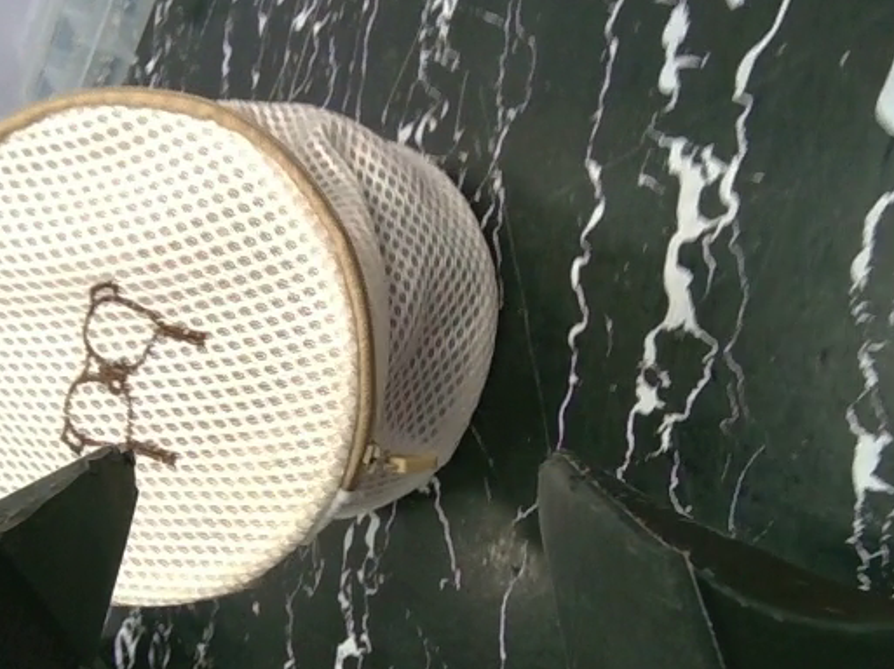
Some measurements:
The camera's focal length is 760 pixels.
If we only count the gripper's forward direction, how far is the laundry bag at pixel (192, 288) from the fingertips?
8 cm

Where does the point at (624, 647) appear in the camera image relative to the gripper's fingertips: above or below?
Below

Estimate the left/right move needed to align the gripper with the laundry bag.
Left by 4 cm

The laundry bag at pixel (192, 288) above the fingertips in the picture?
Yes

